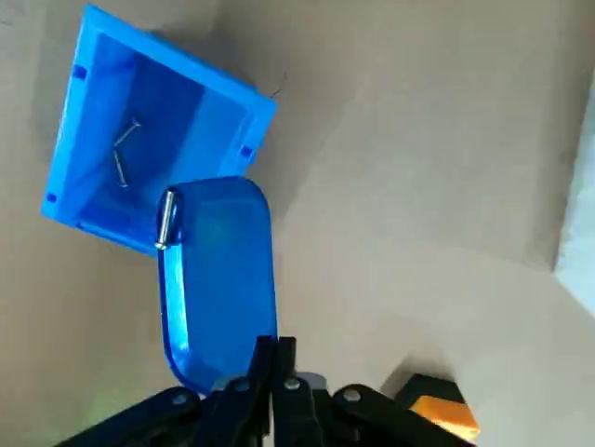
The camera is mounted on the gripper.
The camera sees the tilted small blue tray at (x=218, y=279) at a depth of 17 cm.
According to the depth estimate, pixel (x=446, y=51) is 28 cm from the camera.
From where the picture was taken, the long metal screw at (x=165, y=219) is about 16 cm away.
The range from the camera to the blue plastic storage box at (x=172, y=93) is 28 cm.
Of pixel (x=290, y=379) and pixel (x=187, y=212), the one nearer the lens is pixel (x=290, y=379).
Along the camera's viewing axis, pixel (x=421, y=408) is 43 cm out.
